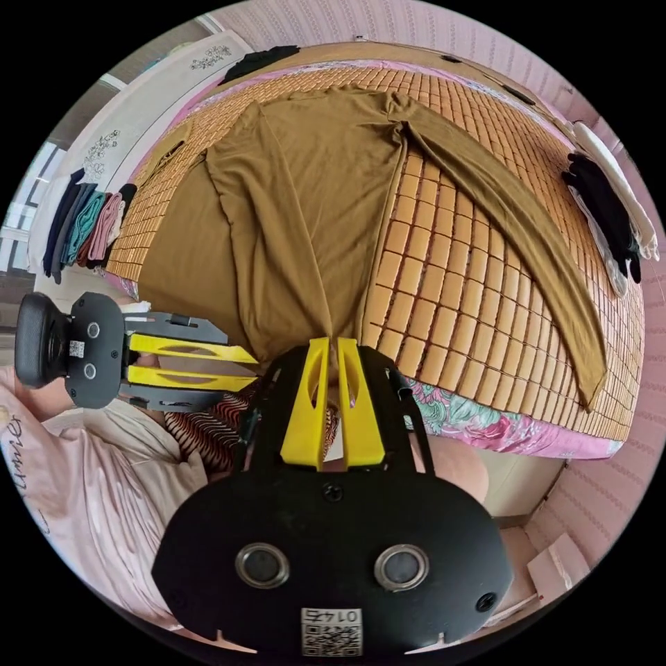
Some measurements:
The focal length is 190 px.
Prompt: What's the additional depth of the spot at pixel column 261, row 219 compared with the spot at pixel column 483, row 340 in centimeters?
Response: about 3.8 cm

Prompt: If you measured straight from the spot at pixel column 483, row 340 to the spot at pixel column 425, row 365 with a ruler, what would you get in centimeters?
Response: about 6.9 cm

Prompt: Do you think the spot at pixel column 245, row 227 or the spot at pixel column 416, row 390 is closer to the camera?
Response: the spot at pixel column 416, row 390

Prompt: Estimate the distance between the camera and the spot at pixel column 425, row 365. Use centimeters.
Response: about 17.8 cm

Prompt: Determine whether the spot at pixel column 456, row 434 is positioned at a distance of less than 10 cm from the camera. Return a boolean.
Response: false

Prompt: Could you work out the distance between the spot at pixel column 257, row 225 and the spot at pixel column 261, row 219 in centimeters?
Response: about 1.0 cm

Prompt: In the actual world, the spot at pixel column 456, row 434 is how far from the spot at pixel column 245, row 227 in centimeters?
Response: about 36.7 cm

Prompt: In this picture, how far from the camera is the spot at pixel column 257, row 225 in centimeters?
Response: about 20.9 cm

